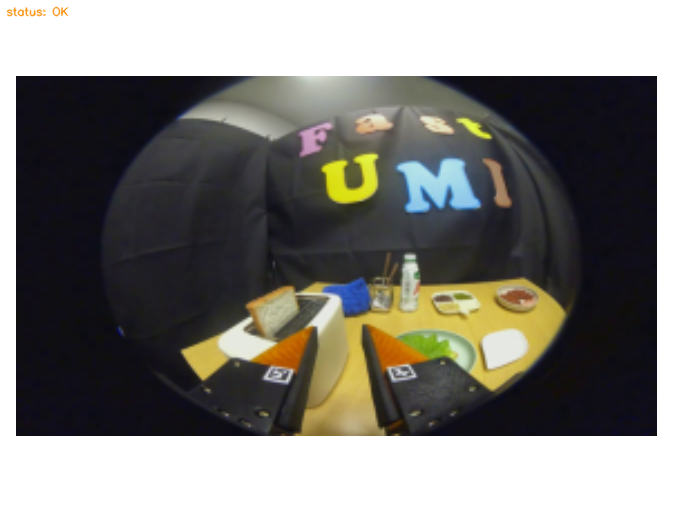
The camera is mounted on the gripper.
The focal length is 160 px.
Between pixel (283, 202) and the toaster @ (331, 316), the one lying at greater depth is pixel (283, 202).
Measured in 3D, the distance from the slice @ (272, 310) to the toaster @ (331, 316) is 3.4 inches.
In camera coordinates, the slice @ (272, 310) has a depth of 8.3 inches.
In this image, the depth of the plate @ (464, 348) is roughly 8.6 inches.
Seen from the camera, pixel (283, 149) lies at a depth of 32.4 inches.
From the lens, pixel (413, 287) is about 17.6 inches away.
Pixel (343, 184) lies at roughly 28.9 inches from the camera.
